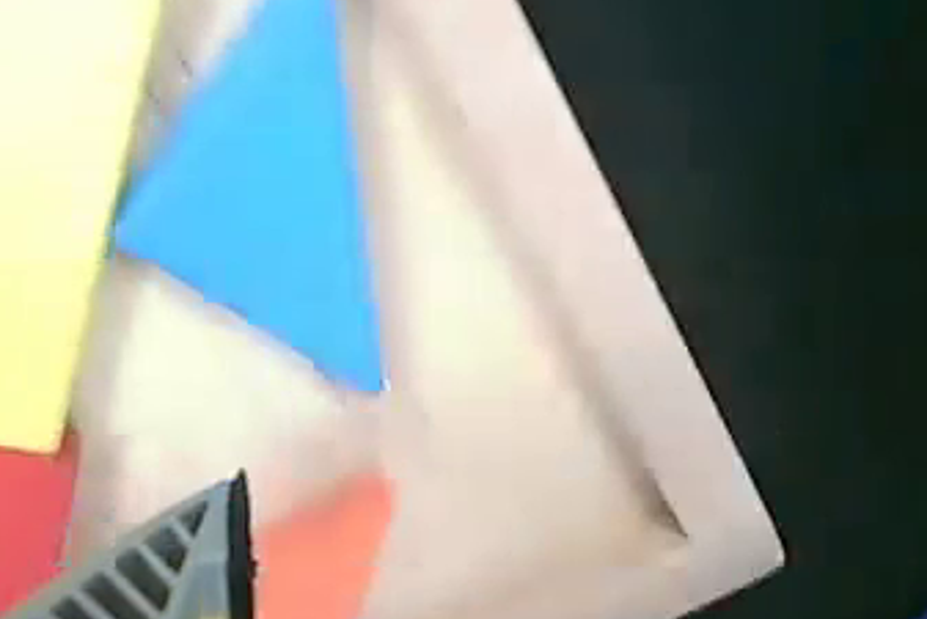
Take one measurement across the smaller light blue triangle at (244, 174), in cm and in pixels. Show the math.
Physical span ~ 2.3 cm
Edges: (128, 187), (355, 162)
Apparent span = sqrt((355 - 128)**2 + (187 - 162)**2) = 228 px
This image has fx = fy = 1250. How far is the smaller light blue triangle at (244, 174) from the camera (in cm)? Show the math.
Distance from the camera = focal length * physical span / apparent span = 1250 * 2.3 / 228 = 12.6 cm
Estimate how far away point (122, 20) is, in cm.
11.9
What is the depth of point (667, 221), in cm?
13.7
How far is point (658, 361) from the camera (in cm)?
14.1
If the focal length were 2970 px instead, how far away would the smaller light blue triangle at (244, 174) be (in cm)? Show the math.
Distance from the camera = focal length * physical span / apparent span = 2970 * 2.3 / 228 = 30.0 cm
